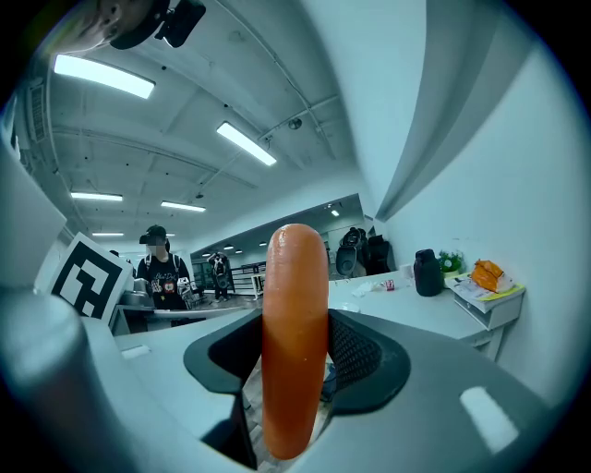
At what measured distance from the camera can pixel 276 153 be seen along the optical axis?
270.0cm

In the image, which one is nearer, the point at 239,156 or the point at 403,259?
the point at 403,259

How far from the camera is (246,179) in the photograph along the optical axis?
340.5cm

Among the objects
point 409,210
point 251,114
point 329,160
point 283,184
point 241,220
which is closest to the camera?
point 409,210

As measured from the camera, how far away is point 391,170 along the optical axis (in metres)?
0.813

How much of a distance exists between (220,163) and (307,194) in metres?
2.086

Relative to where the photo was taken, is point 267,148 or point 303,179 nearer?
point 267,148

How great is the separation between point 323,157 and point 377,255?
2.462 m

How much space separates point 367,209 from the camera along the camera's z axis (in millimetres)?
2612

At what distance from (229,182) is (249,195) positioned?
754 millimetres

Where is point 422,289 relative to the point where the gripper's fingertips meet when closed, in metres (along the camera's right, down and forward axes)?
(0.595, 0.179, 0.389)

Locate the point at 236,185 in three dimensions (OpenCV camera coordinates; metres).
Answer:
(-1.650, -1.530, 3.639)

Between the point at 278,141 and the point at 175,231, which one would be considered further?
the point at 175,231

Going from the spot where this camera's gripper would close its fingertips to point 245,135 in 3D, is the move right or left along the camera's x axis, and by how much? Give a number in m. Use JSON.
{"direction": "left", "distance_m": 0.679}

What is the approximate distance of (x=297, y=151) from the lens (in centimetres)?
263.7

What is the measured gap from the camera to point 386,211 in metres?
1.927

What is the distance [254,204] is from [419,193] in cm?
386.6

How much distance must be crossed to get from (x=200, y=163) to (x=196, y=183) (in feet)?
3.070

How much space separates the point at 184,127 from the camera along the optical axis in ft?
4.861

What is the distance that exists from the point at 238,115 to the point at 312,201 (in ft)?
7.281

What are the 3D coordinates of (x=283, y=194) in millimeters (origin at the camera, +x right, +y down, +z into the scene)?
(-295, -1163, 3514)

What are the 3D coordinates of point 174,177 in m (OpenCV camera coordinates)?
(-2.890, -1.470, 2.560)

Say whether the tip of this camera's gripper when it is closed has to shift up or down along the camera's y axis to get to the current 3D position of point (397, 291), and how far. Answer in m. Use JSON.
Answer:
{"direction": "down", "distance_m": 0.241}

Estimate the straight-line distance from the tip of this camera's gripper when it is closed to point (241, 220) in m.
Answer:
4.457

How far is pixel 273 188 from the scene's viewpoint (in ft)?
11.972

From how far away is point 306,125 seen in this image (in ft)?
6.518

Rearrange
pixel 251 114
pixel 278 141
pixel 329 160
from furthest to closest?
1. pixel 329 160
2. pixel 278 141
3. pixel 251 114
